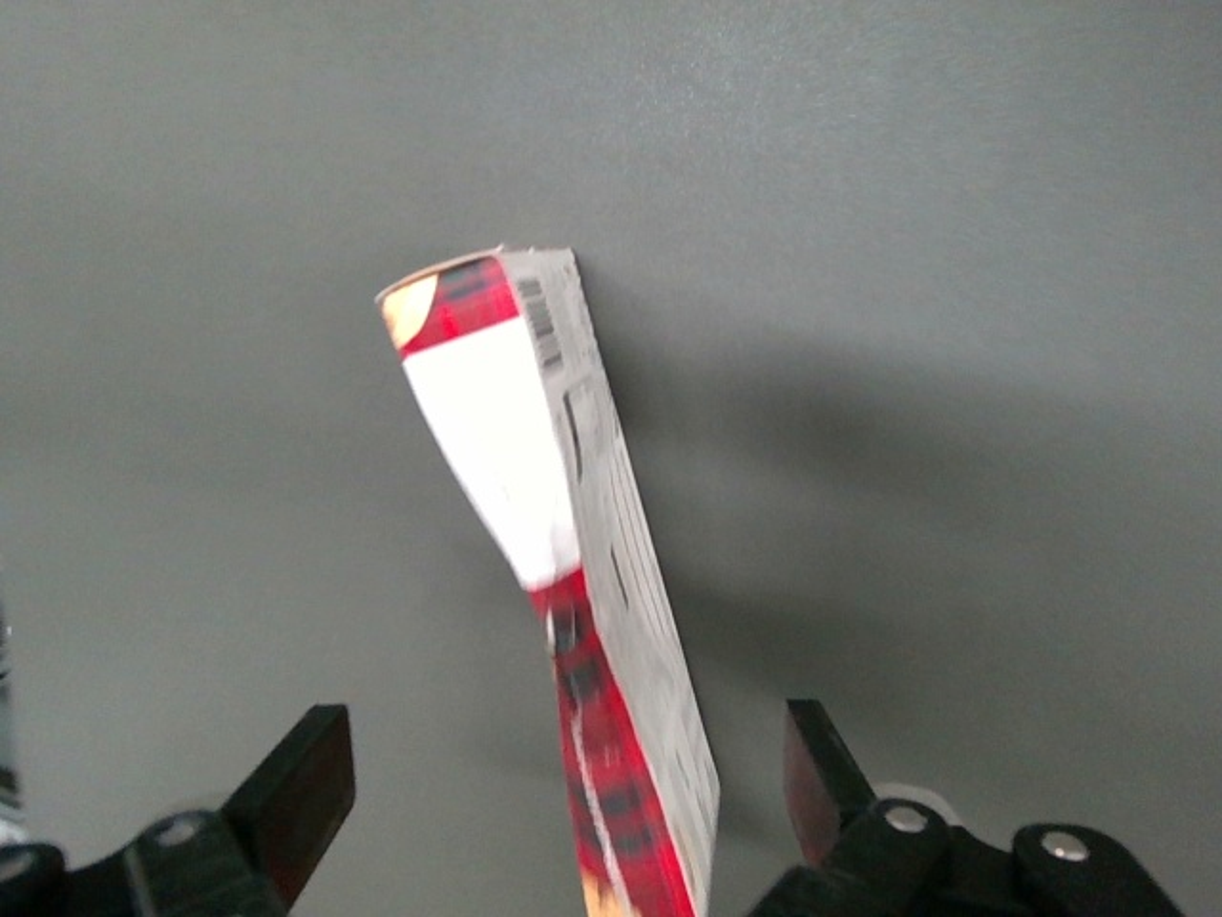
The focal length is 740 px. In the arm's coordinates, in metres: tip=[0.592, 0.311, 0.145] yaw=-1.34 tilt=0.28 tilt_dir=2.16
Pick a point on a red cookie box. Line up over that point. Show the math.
Red cookie box: at (623, 574)
Spot straight below the gripper: (678, 505)
Offset right in the picture ≈ -0.014 m
Offset up in the picture ≈ -0.017 m
Picture right, in the arm's axes = (cos(yaw), sin(yaw)) = (cos(-1.34), sin(-1.34)) = (0.229, -0.973)
Picture up, in the arm's axes = (-sin(yaw), cos(yaw)) = (0.973, 0.229)
Move = offset right * picture right + offset up * picture up = -0.014 * (0.229, -0.973) + (-0.017) * (0.973, 0.229) = (-0.020, 0.010) m
Target = tip + move = (0.592, 0.311) + (-0.020, 0.010) = (0.572, 0.321) m
Length of the move = sqrt((-0.020)^2 + 0.010^2) = 0.022 m
Lined up before the move (within 0.02 m)? 0.022 >= 0.02, so no
